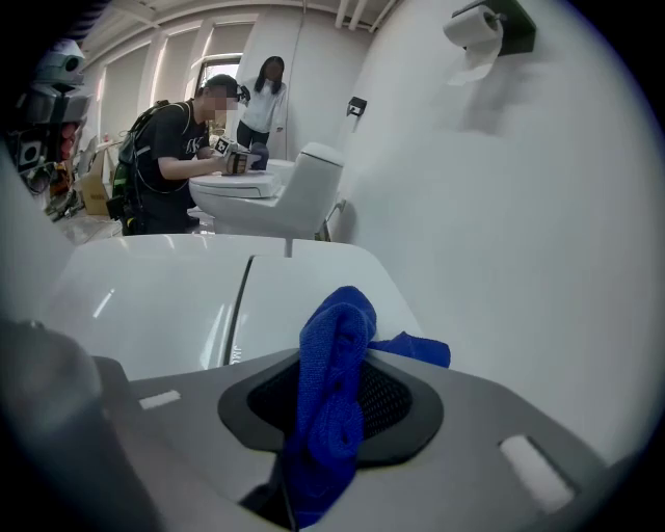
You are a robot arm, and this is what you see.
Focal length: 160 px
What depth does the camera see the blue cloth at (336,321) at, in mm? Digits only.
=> 92
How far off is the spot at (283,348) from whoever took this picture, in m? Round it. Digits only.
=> 0.12
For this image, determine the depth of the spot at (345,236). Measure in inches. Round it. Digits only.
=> 35
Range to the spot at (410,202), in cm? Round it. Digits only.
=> 38
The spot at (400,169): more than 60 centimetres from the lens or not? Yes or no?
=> No
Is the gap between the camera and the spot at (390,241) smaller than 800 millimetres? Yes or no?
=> Yes
